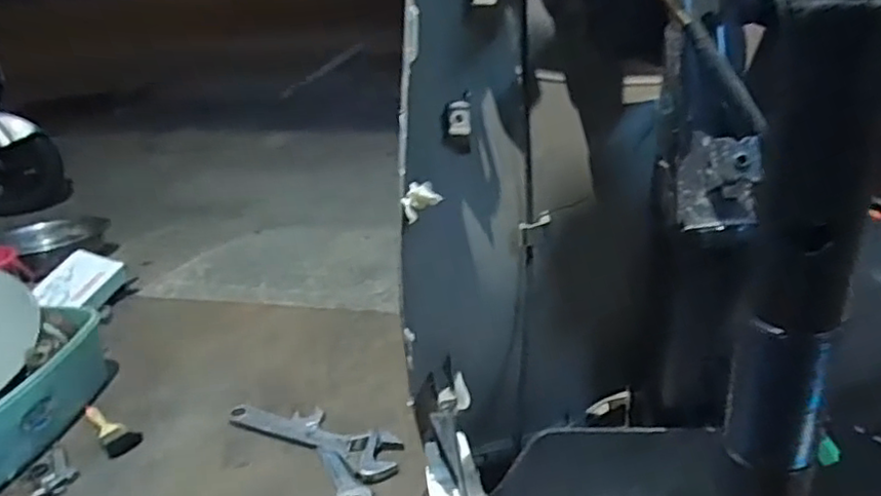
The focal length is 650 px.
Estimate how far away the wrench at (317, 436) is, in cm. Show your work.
Edge pixels: (230, 412), (398, 469)
Actual size across the line of sight: about 32.0 cm
Apparent size = sqrt((398 - 230)^2 + (469 - 412)^2) = 177 px
Depth = focal length * actual size / apparent size = 650 * 32.0 / 177 = 117.5 cm
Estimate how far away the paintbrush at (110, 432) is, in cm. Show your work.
Edge pixels: (85, 410), (141, 442)
Actual size across the line of sight: about 12.3 cm
Apparent size = sqrt((141 - 85)^2 + (442 - 410)^2) = 64 px
Depth = focal length * actual size / apparent size = 650 * 12.3 / 64 = 124.9 cm
